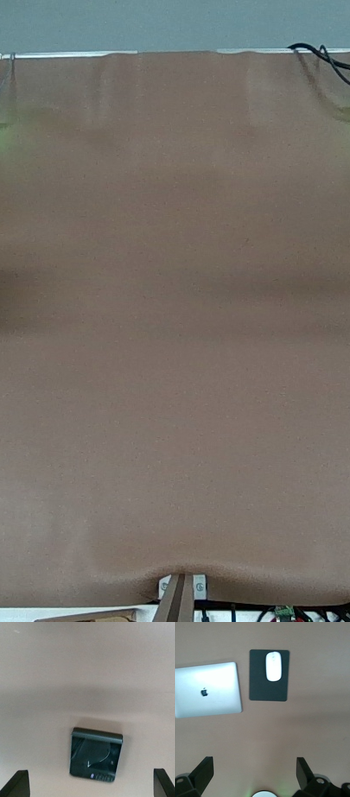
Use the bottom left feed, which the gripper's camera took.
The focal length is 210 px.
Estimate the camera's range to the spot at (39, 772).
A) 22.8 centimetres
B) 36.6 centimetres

B) 36.6 centimetres

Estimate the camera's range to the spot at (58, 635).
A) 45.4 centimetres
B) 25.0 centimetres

B) 25.0 centimetres

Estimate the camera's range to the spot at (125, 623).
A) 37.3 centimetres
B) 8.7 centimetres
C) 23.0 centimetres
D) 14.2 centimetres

C) 23.0 centimetres

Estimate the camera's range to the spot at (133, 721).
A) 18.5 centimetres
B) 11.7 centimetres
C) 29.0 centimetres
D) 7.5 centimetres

C) 29.0 centimetres

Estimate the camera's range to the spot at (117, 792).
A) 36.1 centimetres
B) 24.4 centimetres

A) 36.1 centimetres

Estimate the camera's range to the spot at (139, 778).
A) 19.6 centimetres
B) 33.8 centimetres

B) 33.8 centimetres

